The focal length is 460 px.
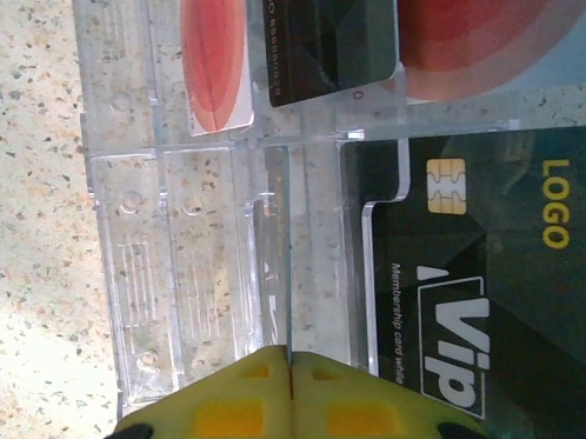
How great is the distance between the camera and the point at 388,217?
3.94 inches

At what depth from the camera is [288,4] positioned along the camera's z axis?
0.333 ft

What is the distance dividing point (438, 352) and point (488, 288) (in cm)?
1.9

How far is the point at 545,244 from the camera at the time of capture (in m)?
0.077

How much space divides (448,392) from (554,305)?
31mm

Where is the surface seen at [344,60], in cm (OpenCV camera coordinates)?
(1.0, -3.2, 9.2)

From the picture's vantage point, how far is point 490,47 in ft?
0.265

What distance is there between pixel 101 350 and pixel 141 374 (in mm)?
18

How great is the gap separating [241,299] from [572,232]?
130mm

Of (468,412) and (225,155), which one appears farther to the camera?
(225,155)

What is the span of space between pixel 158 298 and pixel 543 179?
14.3 centimetres

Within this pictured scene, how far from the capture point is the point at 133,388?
0.182m

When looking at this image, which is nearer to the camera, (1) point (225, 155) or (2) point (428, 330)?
(2) point (428, 330)

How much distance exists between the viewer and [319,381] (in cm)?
7.7

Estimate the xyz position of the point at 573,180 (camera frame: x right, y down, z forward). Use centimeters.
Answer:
(4.4, -0.6, 7.3)

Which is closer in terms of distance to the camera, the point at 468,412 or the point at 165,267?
the point at 468,412

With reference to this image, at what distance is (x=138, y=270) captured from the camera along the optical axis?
6.91 inches

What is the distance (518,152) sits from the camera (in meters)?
0.078

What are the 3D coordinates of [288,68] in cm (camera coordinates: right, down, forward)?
(-0.1, -3.5, 10.5)

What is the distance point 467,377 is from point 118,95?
144mm

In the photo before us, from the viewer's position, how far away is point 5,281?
6.65 inches
